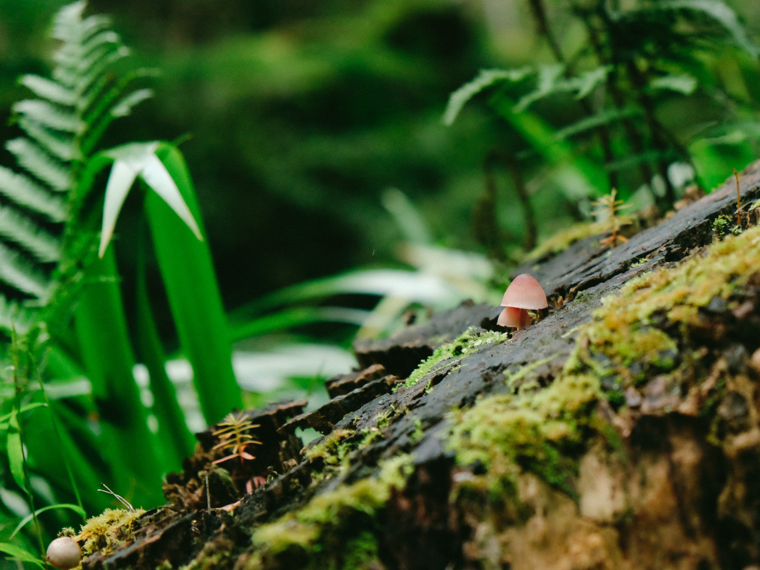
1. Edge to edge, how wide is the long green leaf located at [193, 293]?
2.3 centimetres
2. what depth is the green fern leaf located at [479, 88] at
29.2 centimetres
